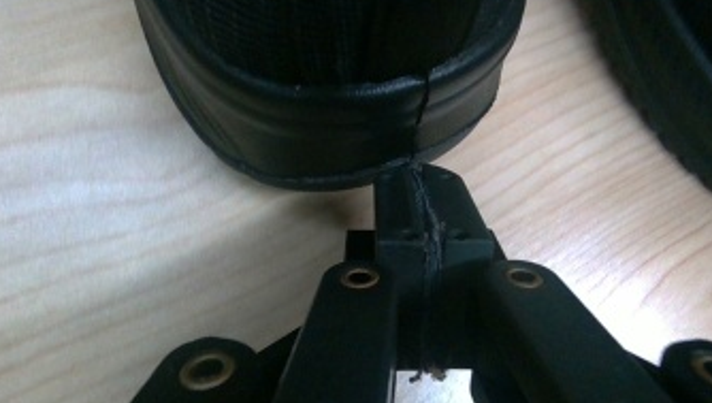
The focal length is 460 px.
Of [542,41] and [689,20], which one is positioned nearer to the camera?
[689,20]

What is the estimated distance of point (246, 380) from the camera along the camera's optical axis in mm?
58

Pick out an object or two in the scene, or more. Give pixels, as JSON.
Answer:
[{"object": "black sneaker", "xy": [327, 52]}]

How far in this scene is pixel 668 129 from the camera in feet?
0.439

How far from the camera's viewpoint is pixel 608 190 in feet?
0.437

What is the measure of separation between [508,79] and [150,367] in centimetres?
12.3

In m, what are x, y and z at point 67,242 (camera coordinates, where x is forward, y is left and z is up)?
(0.112, 0.069, -0.010)

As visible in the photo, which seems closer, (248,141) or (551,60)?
(248,141)

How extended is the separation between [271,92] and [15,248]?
0.082 meters

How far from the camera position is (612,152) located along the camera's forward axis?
0.137 metres

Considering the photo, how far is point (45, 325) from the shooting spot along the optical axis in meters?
0.107

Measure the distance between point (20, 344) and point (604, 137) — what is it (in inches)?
6.38

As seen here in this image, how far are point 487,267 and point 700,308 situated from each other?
0.094m

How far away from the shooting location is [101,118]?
0.393 ft

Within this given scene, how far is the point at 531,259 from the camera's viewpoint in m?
0.125

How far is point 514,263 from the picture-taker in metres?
0.077

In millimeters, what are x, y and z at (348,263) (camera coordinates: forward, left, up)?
(77, 1, -10)

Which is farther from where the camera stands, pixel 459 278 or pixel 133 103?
pixel 133 103
